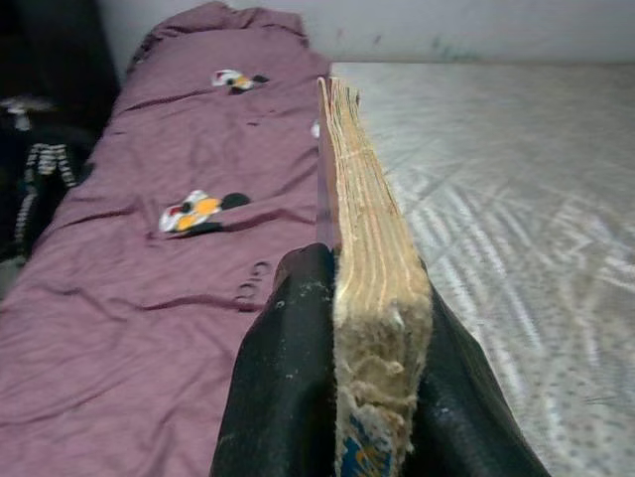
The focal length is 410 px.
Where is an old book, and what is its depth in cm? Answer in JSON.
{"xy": [382, 313], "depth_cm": 5.9}
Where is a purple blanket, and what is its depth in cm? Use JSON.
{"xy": [126, 317], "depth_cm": 48.7}
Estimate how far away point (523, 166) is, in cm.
81.4
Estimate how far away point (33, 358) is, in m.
0.443
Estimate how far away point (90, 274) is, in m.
0.535
